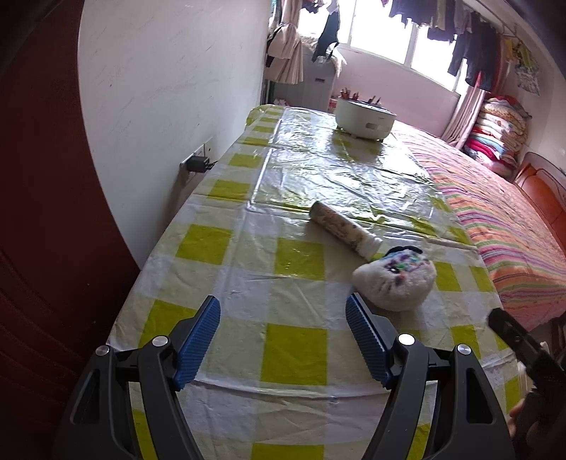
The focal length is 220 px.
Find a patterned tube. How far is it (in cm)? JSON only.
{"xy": [345, 231], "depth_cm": 26.1}
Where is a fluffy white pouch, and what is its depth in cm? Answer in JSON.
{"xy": [394, 279], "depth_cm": 18.4}
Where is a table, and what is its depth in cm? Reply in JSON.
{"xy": [293, 340], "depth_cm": 17.9}
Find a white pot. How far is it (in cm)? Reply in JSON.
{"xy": [364, 118], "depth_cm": 57.0}
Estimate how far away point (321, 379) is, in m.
0.15
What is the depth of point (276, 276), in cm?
22.5
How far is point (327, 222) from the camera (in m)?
0.27
